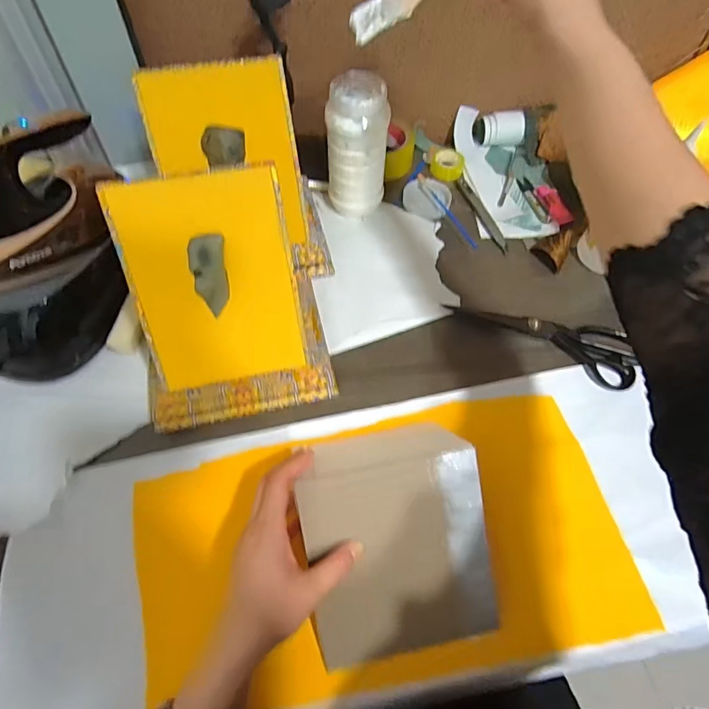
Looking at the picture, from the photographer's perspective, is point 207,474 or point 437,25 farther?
point 437,25

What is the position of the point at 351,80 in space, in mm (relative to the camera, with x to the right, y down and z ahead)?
(-3, -332, 545)

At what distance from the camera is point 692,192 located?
0.882 feet

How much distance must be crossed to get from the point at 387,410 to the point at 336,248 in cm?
24.7

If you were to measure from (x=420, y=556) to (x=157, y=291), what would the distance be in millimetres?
337

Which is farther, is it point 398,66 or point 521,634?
point 398,66

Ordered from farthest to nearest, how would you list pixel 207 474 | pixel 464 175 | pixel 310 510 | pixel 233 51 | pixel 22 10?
pixel 464 175
pixel 233 51
pixel 22 10
pixel 207 474
pixel 310 510

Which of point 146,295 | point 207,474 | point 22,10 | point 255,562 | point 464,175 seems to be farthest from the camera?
point 464,175

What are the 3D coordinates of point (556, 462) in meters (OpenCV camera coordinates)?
(0.211, 0.112, 0.467)

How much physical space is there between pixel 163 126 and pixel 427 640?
0.57m

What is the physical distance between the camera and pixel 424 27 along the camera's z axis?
2.084ft

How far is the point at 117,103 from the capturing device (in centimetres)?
63.7

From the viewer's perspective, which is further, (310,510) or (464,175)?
(464,175)

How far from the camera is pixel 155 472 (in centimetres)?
46.8

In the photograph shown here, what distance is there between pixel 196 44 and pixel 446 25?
0.35 metres

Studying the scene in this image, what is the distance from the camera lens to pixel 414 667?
394 mm

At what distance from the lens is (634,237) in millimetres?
291

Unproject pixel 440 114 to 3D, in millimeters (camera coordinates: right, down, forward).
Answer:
(140, -392, 734)

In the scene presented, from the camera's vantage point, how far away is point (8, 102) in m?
0.59

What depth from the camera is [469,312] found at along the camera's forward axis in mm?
569

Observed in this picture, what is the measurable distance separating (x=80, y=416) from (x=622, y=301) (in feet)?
1.78

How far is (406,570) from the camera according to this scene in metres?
0.39

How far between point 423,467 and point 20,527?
38.6cm
